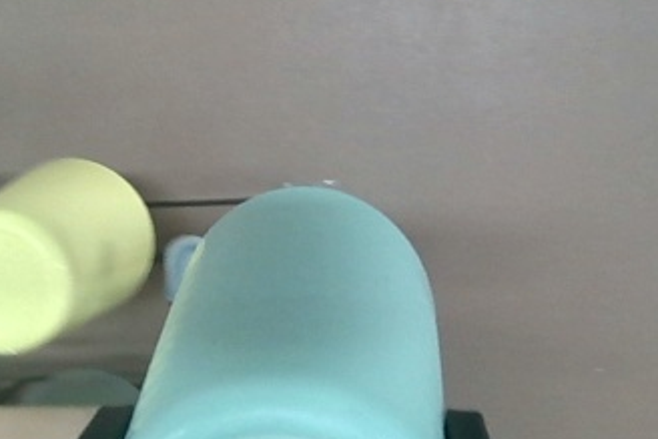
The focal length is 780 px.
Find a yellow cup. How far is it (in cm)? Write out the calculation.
Pixel: (53, 251)
Opposite edges: (1, 189), (77, 326)
Apparent size = √((77 - 1)² + (326 - 189)²) = 157 px
Physical size ≈ 6.4 cm
Depth = focal length · physical size / apparent size = 780 · 6.4 / 157 = 31.8 cm
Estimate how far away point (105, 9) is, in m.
0.444
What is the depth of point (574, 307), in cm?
44.6
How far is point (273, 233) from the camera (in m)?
0.176
